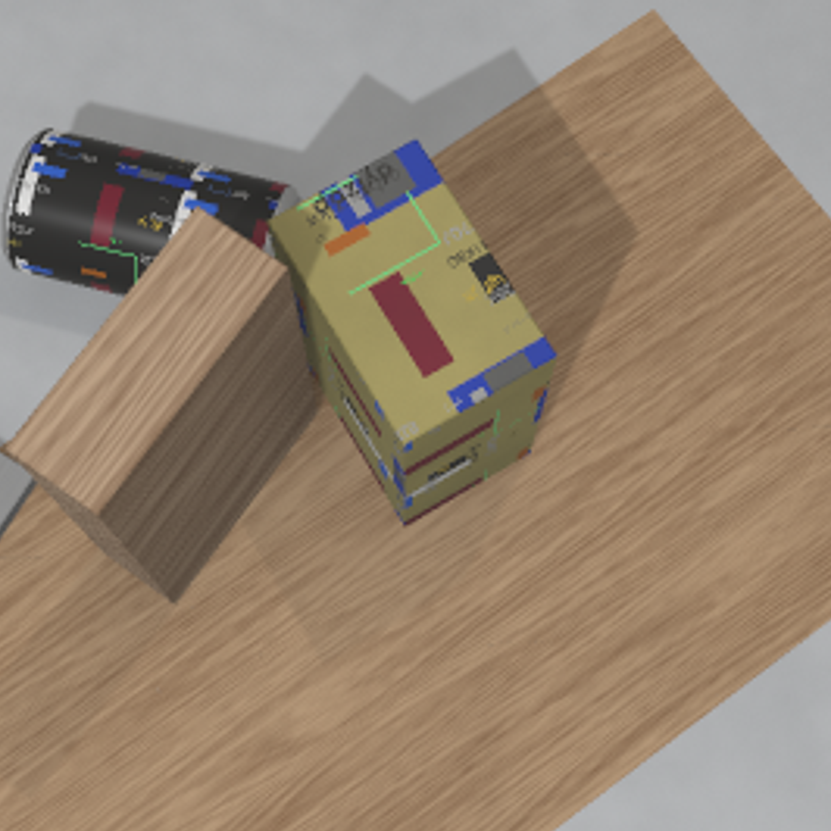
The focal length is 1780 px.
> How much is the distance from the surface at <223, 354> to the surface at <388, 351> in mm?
72
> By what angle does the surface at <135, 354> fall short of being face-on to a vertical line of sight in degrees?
0
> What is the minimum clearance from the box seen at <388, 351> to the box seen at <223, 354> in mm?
7
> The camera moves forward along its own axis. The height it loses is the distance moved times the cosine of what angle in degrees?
14
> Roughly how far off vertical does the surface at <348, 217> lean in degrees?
90
